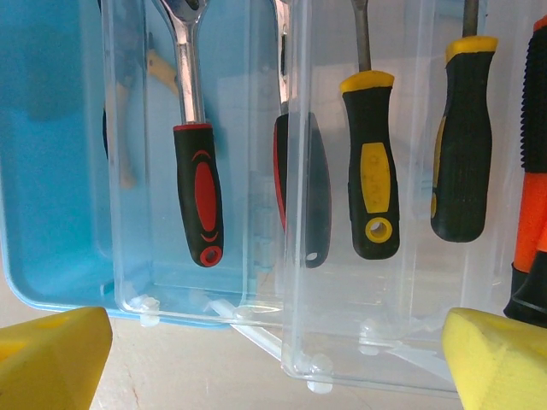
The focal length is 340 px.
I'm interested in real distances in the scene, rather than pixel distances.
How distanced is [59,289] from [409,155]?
24.0cm

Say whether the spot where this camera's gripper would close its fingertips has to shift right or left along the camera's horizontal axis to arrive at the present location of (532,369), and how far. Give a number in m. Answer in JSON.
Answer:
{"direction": "right", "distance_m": 0.048}

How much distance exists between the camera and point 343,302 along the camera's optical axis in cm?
23.8

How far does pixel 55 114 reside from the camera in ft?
0.74

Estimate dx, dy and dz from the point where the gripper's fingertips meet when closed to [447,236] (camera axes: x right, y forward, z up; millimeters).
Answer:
(53, 10, 24)

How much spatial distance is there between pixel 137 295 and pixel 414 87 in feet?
0.66

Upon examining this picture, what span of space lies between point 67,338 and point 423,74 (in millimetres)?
222

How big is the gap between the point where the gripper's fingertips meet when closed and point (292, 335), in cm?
4.2

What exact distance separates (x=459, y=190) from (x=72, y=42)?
26.3 cm

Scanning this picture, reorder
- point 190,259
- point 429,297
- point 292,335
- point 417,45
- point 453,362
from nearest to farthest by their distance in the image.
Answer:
point 453,362 < point 292,335 < point 417,45 < point 429,297 < point 190,259

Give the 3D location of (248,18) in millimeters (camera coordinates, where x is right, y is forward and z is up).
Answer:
(-16, 221, 123)

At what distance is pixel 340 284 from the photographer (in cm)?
23.6

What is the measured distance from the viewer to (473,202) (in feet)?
0.33

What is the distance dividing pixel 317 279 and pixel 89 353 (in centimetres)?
17.2

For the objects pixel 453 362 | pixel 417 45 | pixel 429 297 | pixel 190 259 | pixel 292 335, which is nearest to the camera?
pixel 453 362

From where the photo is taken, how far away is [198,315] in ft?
0.53

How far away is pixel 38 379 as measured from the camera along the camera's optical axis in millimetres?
68

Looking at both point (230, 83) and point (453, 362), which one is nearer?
point (453, 362)

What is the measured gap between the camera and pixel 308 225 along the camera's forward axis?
14.4 centimetres

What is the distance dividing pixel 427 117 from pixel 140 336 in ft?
0.89

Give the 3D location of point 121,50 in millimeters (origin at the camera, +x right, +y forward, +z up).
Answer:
(-106, 235, 109)

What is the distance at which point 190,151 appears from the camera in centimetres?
14.8

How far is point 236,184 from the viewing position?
0.24 metres

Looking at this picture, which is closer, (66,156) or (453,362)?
(453,362)

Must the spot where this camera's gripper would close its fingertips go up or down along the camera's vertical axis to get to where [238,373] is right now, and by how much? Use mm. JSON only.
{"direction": "down", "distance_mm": 99}

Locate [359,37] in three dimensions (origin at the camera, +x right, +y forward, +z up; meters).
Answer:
(0.029, 0.109, 0.055)

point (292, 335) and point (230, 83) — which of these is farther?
point (230, 83)
